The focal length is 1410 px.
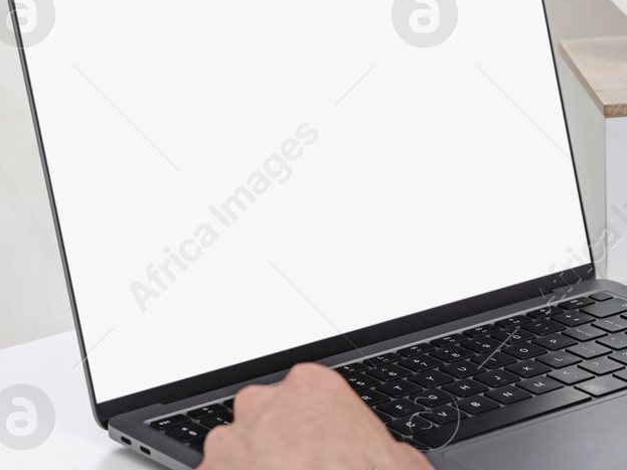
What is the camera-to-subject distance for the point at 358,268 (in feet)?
2.68

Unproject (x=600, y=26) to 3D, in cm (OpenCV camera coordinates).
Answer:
(39, -28, 193)

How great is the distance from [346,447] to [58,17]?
0.28 m

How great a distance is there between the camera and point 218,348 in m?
0.77

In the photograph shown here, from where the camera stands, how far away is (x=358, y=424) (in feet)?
2.10

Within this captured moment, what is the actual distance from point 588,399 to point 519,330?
9 cm

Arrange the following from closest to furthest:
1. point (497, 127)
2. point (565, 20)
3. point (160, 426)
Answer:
point (160, 426) < point (497, 127) < point (565, 20)

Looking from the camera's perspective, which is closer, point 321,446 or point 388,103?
point 321,446

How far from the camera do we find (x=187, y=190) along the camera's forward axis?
2.51 feet

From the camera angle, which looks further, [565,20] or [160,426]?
[565,20]

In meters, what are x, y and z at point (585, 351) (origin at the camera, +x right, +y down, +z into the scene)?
(0.15, 0.07, 0.82)

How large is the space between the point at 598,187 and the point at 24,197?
1.58 metres

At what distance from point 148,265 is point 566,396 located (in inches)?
9.2

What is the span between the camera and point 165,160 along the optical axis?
760 mm

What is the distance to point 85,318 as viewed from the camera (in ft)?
2.40

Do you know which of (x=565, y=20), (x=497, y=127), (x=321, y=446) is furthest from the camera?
(x=565, y=20)

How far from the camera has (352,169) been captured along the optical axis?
0.82 m

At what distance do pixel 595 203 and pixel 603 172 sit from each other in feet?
0.20

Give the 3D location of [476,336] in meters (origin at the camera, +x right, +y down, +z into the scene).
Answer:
(0.10, 0.06, 0.84)

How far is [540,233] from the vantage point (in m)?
0.89

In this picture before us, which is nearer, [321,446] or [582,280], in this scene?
[321,446]

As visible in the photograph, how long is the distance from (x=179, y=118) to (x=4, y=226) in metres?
1.63

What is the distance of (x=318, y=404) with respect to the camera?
2.12ft
